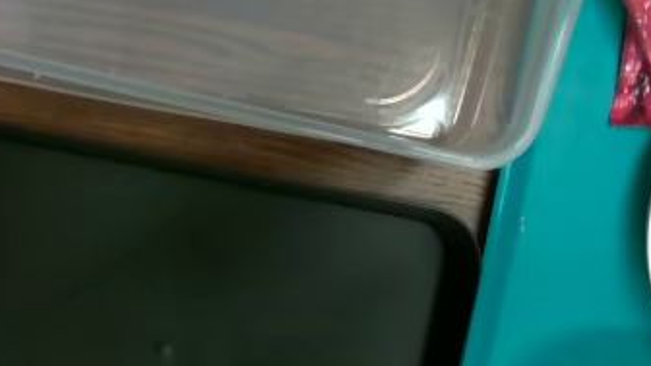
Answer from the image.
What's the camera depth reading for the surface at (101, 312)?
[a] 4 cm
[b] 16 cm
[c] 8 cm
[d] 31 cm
[d]
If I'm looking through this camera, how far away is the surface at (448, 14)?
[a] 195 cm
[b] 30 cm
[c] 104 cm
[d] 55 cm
[b]
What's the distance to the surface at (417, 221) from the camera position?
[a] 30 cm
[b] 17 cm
[a]
